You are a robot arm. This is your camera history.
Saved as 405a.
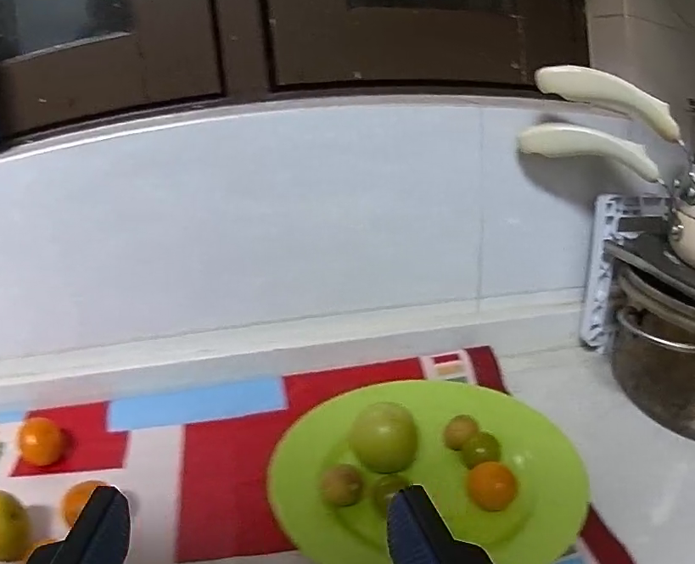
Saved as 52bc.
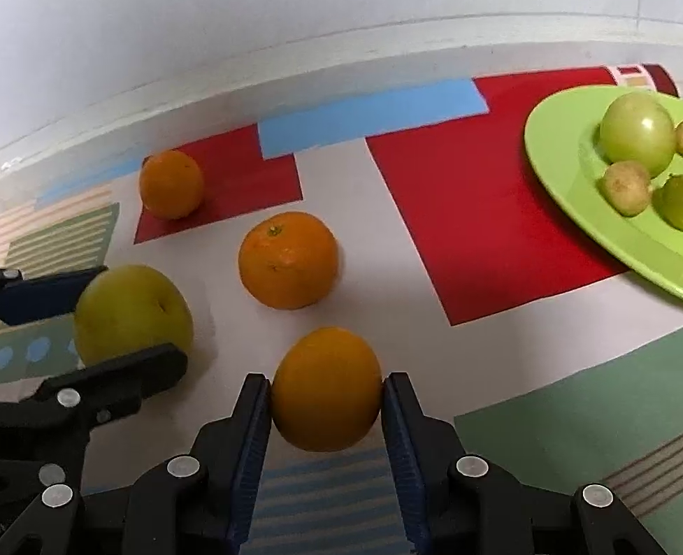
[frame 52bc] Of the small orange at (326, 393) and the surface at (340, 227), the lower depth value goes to the small orange at (326, 393).
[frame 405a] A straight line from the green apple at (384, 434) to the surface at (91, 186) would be 30.0 cm long.
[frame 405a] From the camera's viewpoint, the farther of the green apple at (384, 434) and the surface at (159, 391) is the surface at (159, 391).
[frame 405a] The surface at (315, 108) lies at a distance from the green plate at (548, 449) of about 31.8 cm.
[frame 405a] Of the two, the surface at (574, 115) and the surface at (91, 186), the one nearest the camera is the surface at (91, 186).
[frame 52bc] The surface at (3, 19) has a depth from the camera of 19.2 cm.
